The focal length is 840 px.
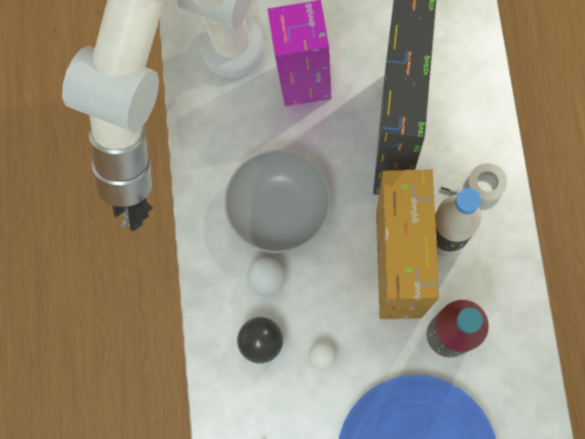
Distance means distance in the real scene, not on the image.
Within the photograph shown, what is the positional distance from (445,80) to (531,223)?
0.852 feet

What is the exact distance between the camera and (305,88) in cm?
125.8

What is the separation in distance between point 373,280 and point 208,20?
445mm

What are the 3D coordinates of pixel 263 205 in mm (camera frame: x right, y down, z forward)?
(-44, -20, 1283)

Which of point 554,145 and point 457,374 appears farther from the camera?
point 554,145

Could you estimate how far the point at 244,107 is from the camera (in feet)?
4.343

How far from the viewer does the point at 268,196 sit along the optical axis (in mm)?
1286

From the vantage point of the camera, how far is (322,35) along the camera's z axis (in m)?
1.132

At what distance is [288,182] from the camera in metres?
1.288

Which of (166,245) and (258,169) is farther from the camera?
(166,245)

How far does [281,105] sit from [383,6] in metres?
0.232

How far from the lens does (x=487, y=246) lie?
4.111 ft

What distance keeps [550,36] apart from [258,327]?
1.227m

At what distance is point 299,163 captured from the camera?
1.266m

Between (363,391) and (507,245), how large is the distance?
306 mm

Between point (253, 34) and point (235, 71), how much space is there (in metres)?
0.066

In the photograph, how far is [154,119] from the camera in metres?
2.035

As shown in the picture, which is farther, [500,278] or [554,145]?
[554,145]

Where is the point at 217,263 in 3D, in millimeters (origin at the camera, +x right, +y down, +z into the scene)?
(-113, 66, 1272)

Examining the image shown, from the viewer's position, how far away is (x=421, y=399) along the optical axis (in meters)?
1.201

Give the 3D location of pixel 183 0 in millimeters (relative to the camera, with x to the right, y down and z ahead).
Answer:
(-147, -295, 1143)
